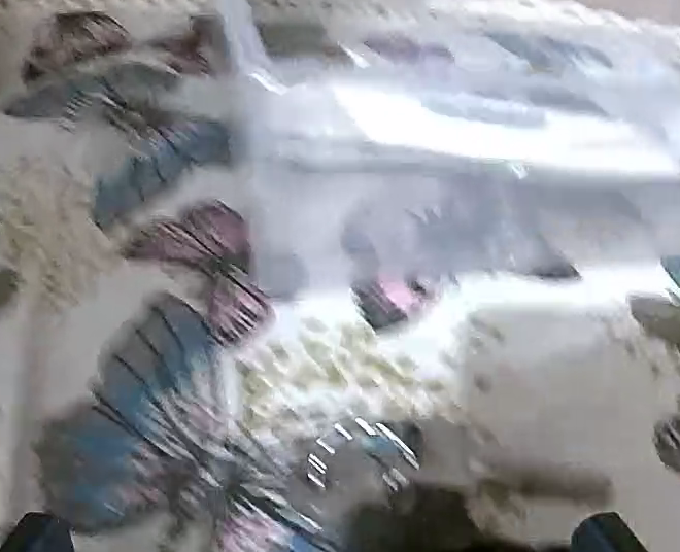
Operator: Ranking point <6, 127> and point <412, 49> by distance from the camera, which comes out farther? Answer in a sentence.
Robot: Point <412, 49> is deeper.
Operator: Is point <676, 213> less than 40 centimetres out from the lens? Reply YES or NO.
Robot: YES.
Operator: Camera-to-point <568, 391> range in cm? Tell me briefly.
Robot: 16.9 centimetres, roughly.
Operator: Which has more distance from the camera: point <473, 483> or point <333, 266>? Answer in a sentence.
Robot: The more distant is point <333, 266>.
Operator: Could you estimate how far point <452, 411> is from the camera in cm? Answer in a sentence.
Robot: That's 15.9 centimetres.
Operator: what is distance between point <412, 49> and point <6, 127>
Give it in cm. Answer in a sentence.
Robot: They're about 19.0 centimetres apart.
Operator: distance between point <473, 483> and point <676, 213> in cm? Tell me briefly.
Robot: Around 12.1 centimetres, point to point.
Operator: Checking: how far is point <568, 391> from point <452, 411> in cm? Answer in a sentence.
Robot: They're about 3.7 centimetres apart.
